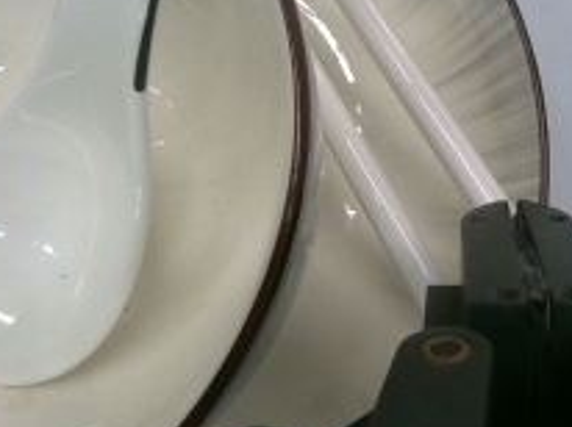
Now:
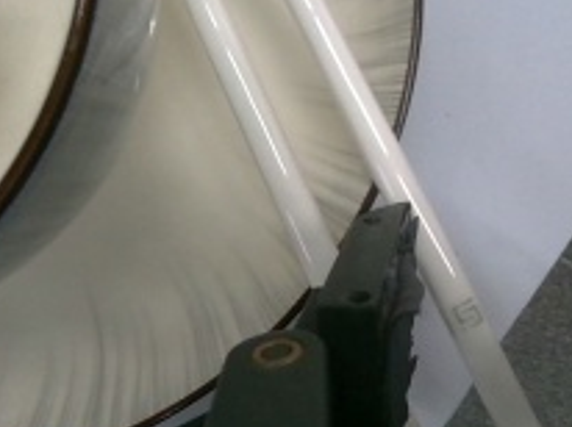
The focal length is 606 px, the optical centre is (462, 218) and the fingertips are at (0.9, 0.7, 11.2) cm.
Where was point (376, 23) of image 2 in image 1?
[499, 142]
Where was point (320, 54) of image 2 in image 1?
[462, 179]
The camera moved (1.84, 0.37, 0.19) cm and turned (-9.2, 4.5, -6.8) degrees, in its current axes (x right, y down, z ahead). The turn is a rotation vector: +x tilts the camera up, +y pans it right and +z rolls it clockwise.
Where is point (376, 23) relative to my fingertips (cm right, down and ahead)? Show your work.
In image 1: (499, 142)
Lens distortion: small
With the camera's turn undone = (499, 142) rotated by (9.2, -4.5, 6.8) degrees = (467, 43)
Shift in x = 467 - 376 = 91 px
Pixels from centre = 467 - 462 = 5 px
Depth = (focal length * move right - pixels from centre * move ahead) / shift = (606 * 1.84 - 5 * 0.19) / 91 = (1115.04 - 0.95) / 91 = 1114.09 / 91 = 12.2 cm
Right of the camera = (x - centre x) * depth / focal length = (376 - 462) * 12.2 / 606 = -1.7 cm
Down from the camera = (y - centre y) * depth / focal length = (23 - 218) * 12.2 / 606 = -3.9 cm
Offset = (right, down, depth) - fingertips = (-1.7, -3.9, 12.2) - (0.9, 0.7, 11.2) = (-2.6, -4.6, 1.0) cm
Is that point where the fingertips would close? no
